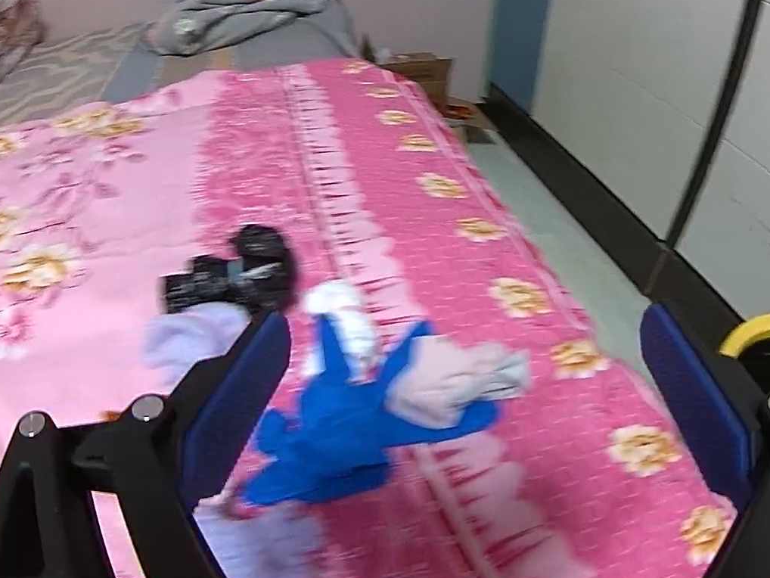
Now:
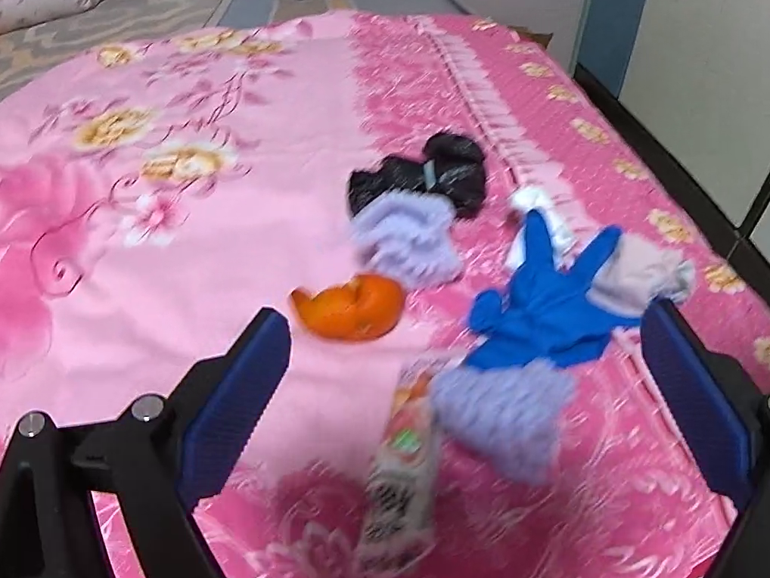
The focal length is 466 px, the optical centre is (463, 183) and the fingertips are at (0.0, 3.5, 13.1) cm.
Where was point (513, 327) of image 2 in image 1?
[286, 456]
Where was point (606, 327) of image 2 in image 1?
[399, 448]
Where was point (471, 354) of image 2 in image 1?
[245, 484]
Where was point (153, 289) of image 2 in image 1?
[11, 404]
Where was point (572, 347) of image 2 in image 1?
[351, 475]
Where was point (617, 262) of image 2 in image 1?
[412, 372]
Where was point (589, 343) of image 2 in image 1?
[370, 470]
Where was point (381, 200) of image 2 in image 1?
[163, 321]
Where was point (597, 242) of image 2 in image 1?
[406, 341]
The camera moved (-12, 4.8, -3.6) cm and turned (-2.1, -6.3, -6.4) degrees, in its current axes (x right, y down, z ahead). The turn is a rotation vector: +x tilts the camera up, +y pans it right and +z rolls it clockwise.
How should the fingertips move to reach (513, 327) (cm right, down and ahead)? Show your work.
Same point in image 1: (286, 456)
Lens distortion: too large to triangulate
Depth ≈ 26.4 cm
Right of the camera ≈ 3.0 cm
Down from the camera ≈ 8.5 cm
Offset = (right, down, depth) - fingertips = (3.0, 8.5, 26.4) - (0.0, 3.5, 13.1) = (3.0, 5.0, 13.3) cm
If I closed now, would that point be between the fingertips? no
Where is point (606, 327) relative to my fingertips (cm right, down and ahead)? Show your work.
Same point in image 1: (399, 448)
Lens distortion: too large to triangulate
Depth ≈ 26.9 cm
Right of the camera ≈ 8.8 cm
Down from the camera ≈ 8.9 cm
Offset = (right, down, depth) - fingertips = (8.8, 8.9, 26.9) - (0.0, 3.5, 13.1) = (8.8, 5.4, 13.8) cm
If I closed now, would that point be between the fingertips? no
